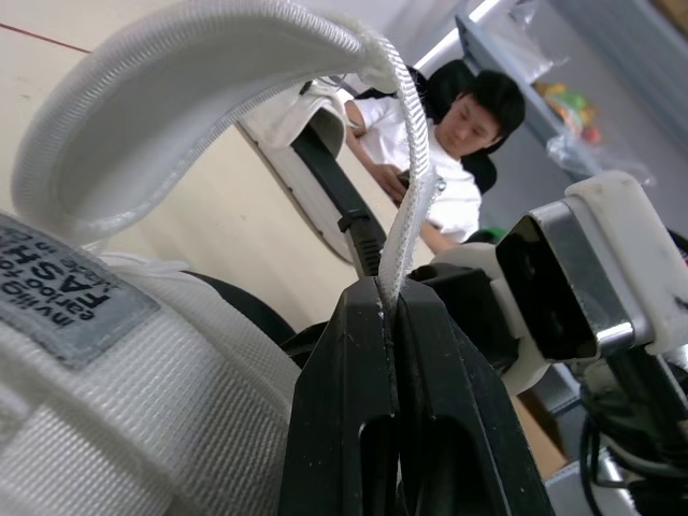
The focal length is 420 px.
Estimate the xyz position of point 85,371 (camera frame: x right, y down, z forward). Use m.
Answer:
(-0.038, 0.017, 0.062)

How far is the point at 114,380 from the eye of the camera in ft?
0.211

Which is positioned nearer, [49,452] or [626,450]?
[49,452]

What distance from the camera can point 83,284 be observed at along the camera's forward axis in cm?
7.3

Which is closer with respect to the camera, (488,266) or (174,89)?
(174,89)

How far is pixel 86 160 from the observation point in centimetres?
8.8

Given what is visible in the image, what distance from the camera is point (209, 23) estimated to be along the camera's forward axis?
0.235 ft

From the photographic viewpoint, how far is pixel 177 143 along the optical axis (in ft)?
0.333

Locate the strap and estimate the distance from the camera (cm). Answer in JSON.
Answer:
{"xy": [192, 75], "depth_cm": 8.3}

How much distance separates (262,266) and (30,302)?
0.187m

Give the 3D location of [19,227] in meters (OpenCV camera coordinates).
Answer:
(-0.059, -0.006, 0.076)

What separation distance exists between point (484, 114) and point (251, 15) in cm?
120.8

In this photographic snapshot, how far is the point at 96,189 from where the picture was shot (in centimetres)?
9.7

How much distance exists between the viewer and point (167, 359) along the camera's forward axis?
7.1 cm

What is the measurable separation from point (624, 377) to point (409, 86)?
0.318ft

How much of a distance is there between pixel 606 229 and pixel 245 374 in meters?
0.095

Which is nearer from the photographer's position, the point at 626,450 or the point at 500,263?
the point at 500,263

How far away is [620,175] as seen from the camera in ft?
0.361
